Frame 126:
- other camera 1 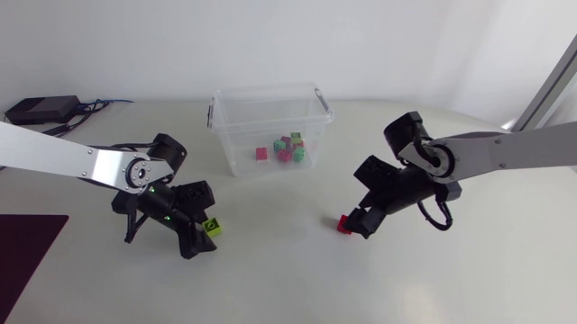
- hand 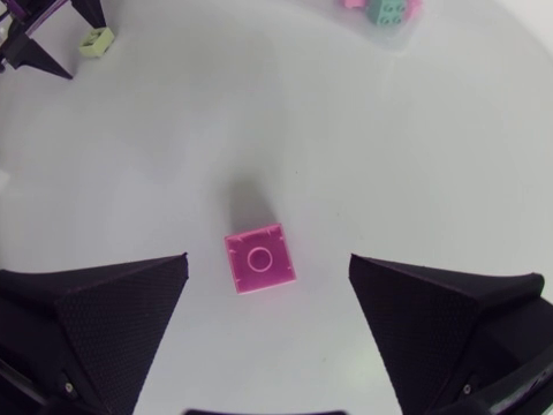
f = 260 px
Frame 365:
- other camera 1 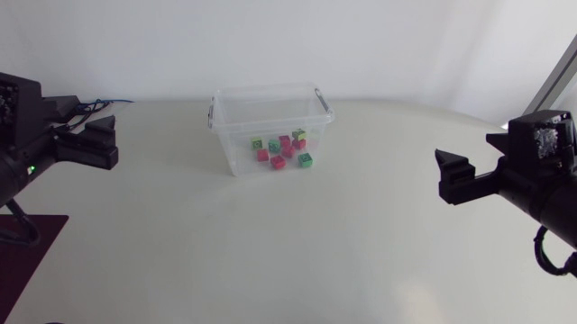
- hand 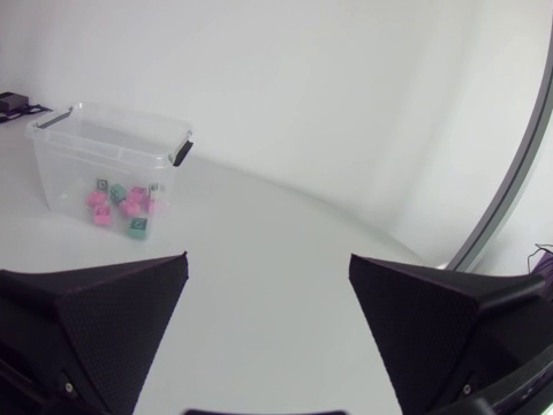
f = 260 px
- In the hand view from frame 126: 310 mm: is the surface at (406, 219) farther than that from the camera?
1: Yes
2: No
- 2
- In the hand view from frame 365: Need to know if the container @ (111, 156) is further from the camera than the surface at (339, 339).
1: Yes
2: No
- 2
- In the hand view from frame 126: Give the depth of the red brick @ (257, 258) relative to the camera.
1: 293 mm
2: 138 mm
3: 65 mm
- 2
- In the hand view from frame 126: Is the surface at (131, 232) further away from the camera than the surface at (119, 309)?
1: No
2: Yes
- 2
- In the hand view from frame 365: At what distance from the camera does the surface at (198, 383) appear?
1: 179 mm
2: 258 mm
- 2
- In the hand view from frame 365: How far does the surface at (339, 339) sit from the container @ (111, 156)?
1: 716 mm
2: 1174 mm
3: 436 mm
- 3
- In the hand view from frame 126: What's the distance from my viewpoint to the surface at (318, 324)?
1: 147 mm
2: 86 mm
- 1
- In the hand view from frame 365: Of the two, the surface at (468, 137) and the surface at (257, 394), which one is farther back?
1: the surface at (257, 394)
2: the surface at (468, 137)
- 2
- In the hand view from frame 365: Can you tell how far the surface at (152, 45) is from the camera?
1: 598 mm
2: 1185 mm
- 1
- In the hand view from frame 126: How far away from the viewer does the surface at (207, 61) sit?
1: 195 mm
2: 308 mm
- 1
